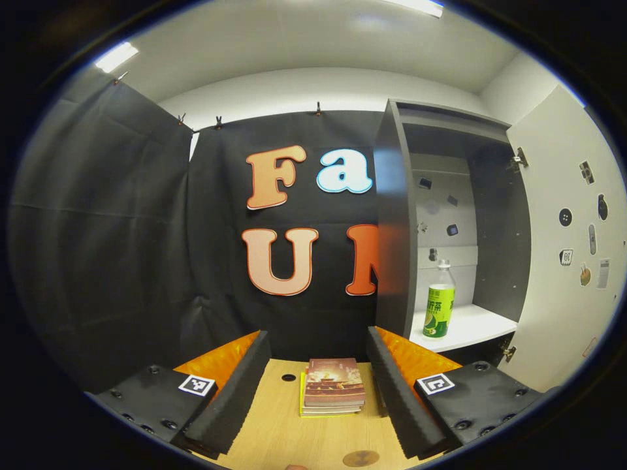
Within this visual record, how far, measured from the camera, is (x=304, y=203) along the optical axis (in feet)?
2.793

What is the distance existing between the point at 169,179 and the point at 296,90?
99.1cm

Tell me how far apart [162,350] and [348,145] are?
1277 millimetres

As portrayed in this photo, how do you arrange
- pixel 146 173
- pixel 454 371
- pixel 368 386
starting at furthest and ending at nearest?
pixel 146 173, pixel 368 386, pixel 454 371

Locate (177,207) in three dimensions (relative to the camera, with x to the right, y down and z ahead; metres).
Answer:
(-0.635, -0.145, 0.825)

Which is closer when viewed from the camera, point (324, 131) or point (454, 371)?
point (454, 371)

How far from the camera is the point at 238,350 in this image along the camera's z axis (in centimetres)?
10.9

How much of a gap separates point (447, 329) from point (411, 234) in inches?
11.57

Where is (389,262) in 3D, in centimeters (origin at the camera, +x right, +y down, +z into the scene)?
(18.7, 7.5, 48.5)

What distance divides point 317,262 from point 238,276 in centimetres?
38.1

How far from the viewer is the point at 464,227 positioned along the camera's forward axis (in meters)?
0.601

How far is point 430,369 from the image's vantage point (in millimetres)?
72

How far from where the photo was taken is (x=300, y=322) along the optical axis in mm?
822

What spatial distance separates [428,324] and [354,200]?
584 millimetres

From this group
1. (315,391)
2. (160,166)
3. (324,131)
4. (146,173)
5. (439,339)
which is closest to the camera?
(439,339)

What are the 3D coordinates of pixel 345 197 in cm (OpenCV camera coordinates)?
(12.7, -17.2, 82.2)

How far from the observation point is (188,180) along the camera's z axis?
890 mm

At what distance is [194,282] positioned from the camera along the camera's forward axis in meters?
0.855

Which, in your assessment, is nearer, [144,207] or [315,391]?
[315,391]

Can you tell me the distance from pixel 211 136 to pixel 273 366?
1.344 meters

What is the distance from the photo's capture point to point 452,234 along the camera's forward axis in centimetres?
60.8

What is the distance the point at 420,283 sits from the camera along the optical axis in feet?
1.956
